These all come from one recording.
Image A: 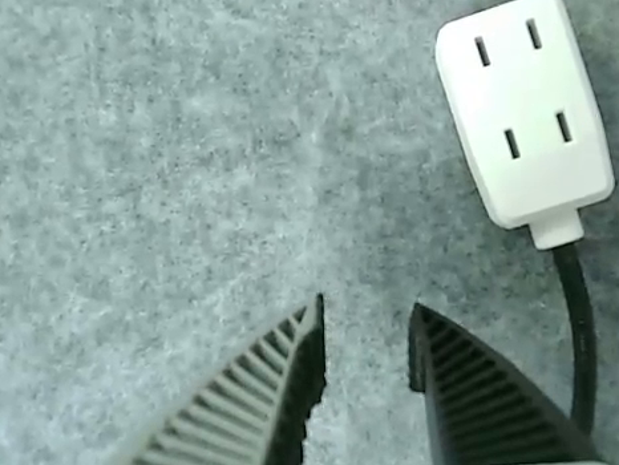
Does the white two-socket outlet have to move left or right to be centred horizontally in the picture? left
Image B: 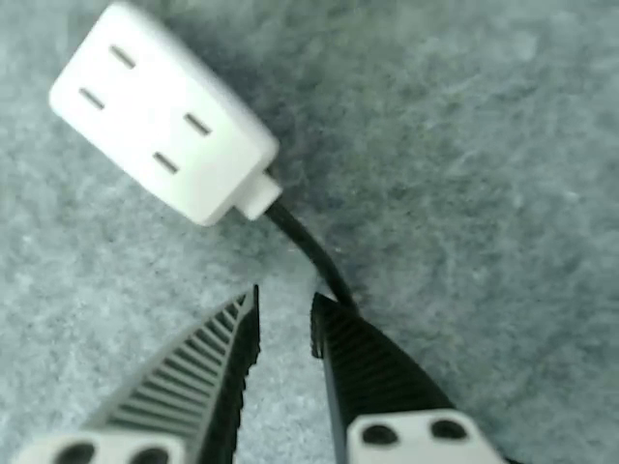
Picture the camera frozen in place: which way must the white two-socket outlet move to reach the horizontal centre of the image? right
